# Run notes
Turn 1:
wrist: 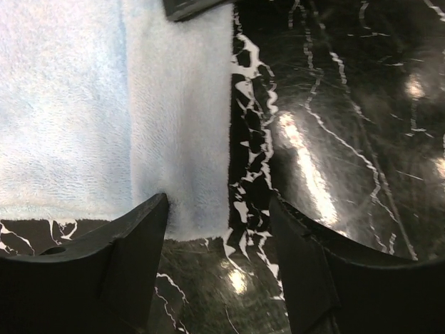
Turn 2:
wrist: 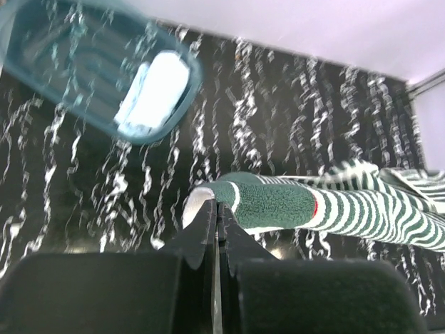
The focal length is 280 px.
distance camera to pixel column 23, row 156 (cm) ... 50.7
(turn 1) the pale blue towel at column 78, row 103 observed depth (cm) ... 15.7
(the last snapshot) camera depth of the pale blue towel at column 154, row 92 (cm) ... 54.4
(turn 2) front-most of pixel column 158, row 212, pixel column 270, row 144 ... pixel column 158, row 212
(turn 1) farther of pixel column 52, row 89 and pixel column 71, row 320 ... pixel column 52, row 89
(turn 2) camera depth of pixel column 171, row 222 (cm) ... 55.9
